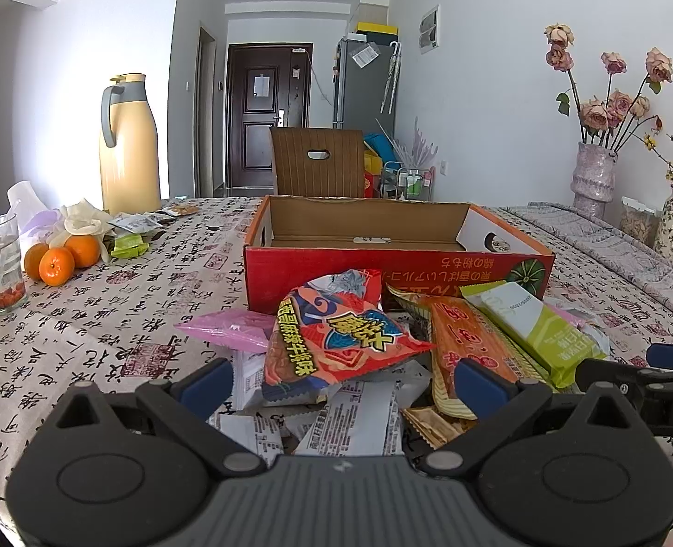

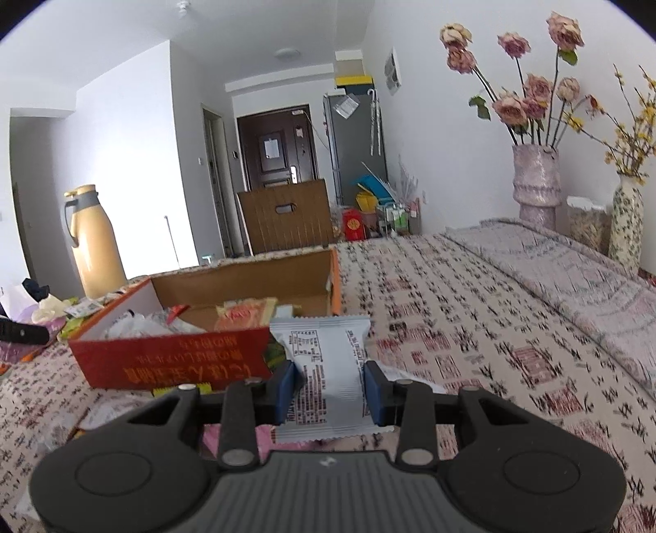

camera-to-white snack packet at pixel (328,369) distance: 0.14 meters.
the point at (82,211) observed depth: 0.59 meters.
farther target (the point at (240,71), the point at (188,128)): The point at (240,71).
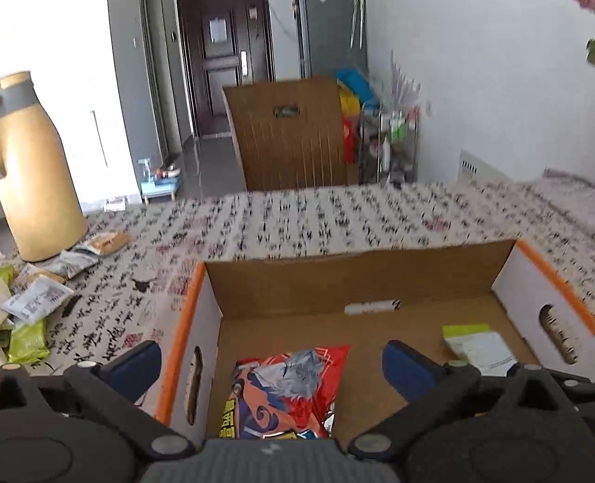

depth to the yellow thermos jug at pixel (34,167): 0.41 meters.
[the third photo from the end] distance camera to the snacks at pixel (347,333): 0.21 meters.
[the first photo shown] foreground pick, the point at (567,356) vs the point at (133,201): The point at (567,356).
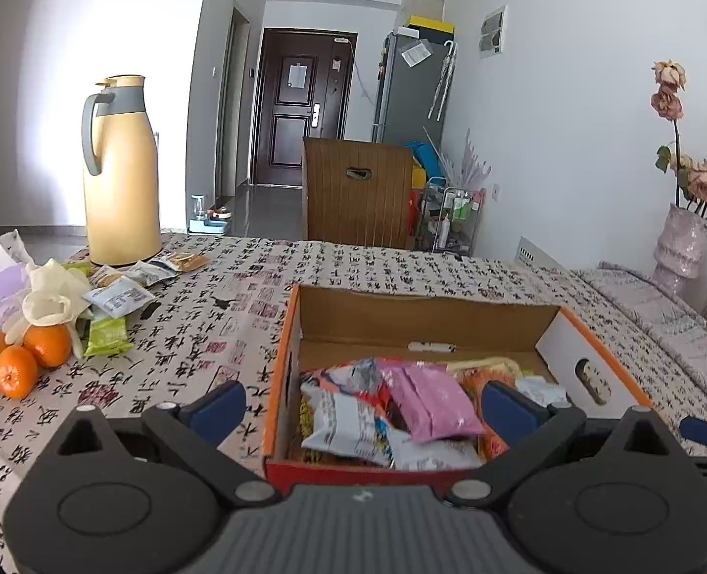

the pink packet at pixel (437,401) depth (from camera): 0.28 meters.
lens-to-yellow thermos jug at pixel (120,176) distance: 0.47 meters.
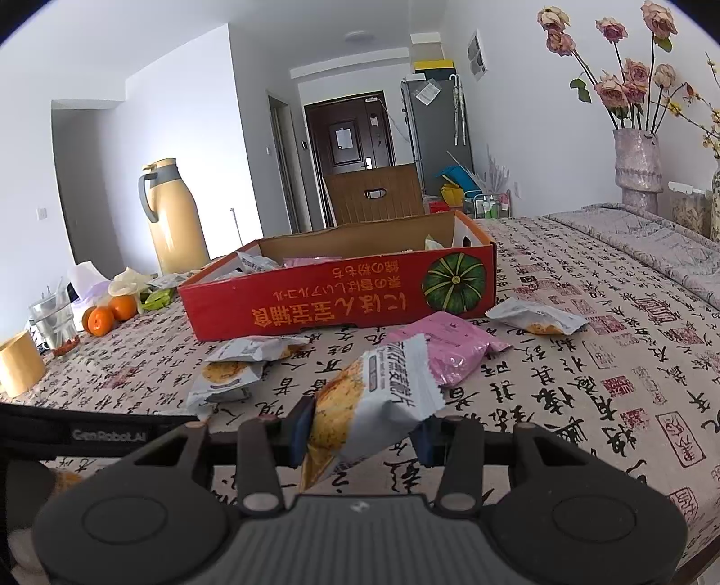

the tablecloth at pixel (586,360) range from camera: 0.21 meters.
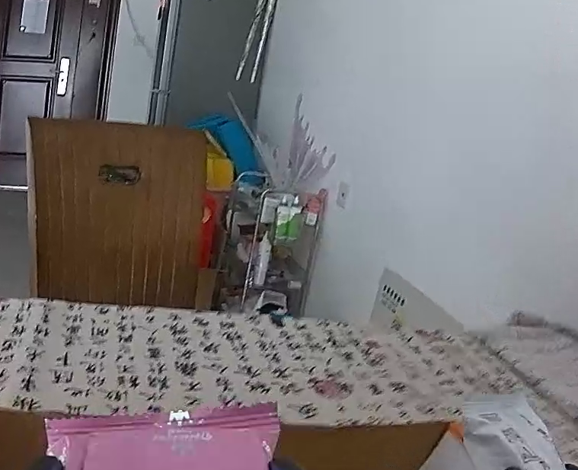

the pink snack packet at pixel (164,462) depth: 0.13 meters.
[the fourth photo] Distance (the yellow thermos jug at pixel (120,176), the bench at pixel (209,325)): 0.29 meters.
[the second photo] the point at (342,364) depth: 0.14 meters.
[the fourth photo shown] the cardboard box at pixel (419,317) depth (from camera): 0.41 meters.
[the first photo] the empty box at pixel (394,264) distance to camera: 0.31 meters.
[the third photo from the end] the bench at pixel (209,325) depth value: 0.42 meters.
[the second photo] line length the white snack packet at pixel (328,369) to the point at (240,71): 4.70 meters.
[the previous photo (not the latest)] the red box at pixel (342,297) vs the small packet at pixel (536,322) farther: The red box.
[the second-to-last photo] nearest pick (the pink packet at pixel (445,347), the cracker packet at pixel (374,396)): The cracker packet.
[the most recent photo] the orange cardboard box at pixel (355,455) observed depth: 0.37 meters.
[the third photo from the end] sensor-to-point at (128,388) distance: 0.30 meters.
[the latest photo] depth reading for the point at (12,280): 2.48 meters.
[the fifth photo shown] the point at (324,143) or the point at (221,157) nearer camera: The point at (221,157).
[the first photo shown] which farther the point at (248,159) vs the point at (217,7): The point at (248,159).
